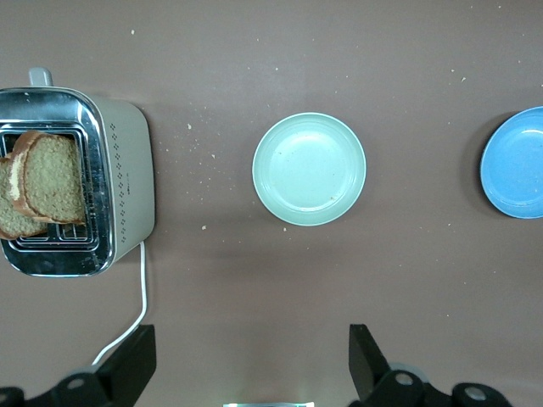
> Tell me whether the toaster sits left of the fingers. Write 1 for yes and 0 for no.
1
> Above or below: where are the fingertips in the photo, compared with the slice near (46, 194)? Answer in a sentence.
The fingertips appear below the slice near (46, 194) in the photo.
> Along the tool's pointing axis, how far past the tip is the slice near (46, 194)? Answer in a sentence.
Along the gripper's pointing direction, the slice near (46, 194) lies ahead of the fingertips by 22.7 centimeters.
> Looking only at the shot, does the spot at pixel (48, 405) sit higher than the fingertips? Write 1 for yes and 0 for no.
0.
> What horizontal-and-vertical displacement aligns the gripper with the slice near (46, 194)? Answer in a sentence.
The alignment correction needed for the slice near (46, 194) in the gripper frame is 26.0 centimeters left and 5.7 centimeters up.
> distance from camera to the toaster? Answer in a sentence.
From the viewpoint of this photo, the toaster is 42.4 centimeters away.
